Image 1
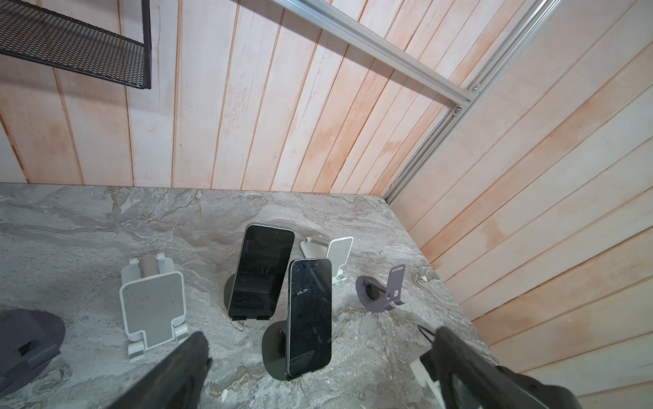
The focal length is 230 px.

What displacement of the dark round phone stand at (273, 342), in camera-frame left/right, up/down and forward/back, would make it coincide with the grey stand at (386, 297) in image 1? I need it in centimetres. 21.3 to the right, 3.5 up, 9.7 forward
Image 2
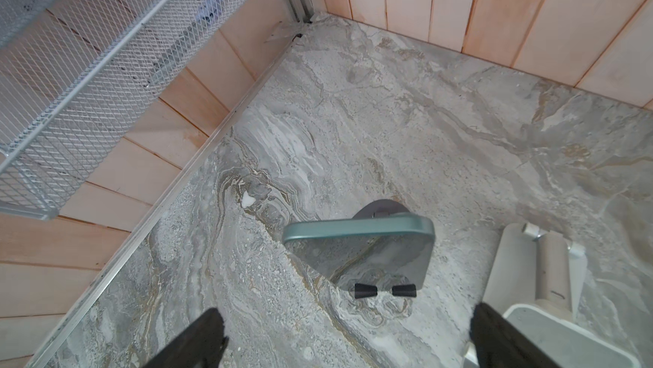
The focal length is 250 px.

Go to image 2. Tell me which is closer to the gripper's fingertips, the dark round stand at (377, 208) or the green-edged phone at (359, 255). green-edged phone
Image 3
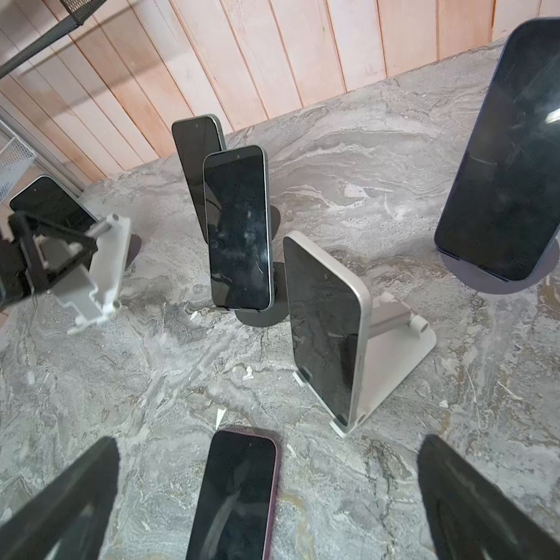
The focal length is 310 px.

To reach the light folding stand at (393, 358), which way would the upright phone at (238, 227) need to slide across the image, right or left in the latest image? right
